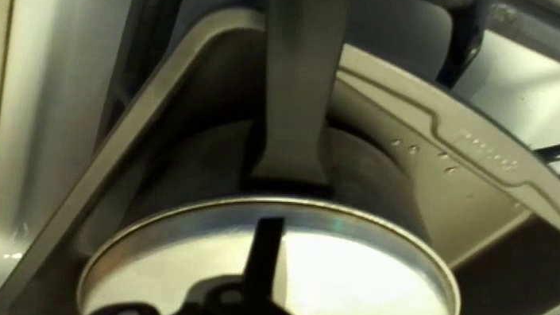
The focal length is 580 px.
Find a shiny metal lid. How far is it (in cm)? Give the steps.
Position in the image: (372, 280)
Edge pixels: (106, 244), (459, 302)
Size in pixels = sqrt((459 - 106)^2 + (302 - 244)^2) = 358 px
Actual size: about 14.0 cm
Depth = focal length * actual size / size in pixels = 580 * 14.0 / 358 = 22.7 cm
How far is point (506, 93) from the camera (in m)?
0.318
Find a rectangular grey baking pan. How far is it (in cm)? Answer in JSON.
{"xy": [492, 145], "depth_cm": 20.7}
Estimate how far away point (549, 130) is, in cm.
33.1
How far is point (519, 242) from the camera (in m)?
0.294
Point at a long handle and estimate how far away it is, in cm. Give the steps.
Position in the image: (306, 56)
Edge pixels: (266, 26), (344, 33)
Size in pixels = sqrt((344 - 266)^2 + (33 - 26)^2) = 78 px
Actual size: about 2.1 cm
Depth = focal length * actual size / size in pixels = 580 * 2.1 / 78 = 15.6 cm
